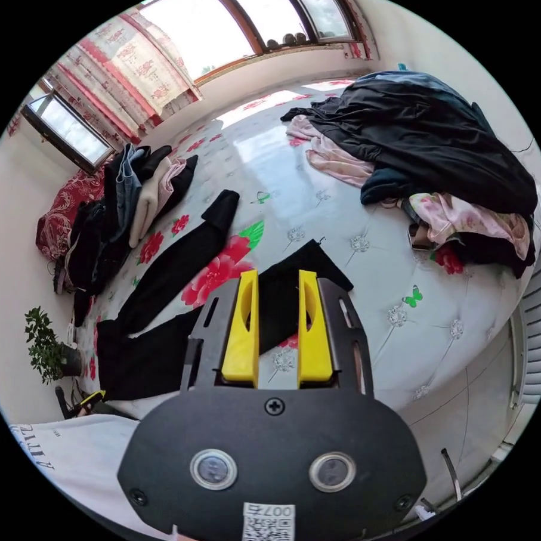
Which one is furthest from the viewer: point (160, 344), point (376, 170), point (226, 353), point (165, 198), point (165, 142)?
point (165, 142)

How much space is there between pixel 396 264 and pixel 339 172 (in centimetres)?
25.7

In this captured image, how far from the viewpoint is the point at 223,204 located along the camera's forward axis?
414 mm

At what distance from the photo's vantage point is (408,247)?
9.51 inches

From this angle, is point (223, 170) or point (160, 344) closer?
point (160, 344)

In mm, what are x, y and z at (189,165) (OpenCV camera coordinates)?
(-372, -488, 634)

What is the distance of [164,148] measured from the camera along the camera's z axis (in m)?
0.50

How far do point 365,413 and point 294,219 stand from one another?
344mm

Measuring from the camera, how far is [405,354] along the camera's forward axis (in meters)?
0.18

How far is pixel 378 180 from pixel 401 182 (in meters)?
0.05

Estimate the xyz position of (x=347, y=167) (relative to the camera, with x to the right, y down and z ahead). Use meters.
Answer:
(0.181, -0.245, 0.330)

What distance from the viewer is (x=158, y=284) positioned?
41.4cm

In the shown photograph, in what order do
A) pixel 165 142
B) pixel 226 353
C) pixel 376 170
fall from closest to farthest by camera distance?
pixel 226 353, pixel 376 170, pixel 165 142

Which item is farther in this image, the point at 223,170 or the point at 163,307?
the point at 223,170

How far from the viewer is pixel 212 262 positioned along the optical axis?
0.38m

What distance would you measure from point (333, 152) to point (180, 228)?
505 millimetres

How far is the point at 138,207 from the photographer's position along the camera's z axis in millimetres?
454

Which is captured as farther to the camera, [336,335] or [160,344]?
[160,344]

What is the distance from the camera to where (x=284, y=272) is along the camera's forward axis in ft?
0.98

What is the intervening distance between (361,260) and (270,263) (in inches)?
6.61

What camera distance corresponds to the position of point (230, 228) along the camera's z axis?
400 millimetres

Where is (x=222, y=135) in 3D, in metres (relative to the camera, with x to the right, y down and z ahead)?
(-0.272, -0.771, 0.755)

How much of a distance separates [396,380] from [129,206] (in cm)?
83.6
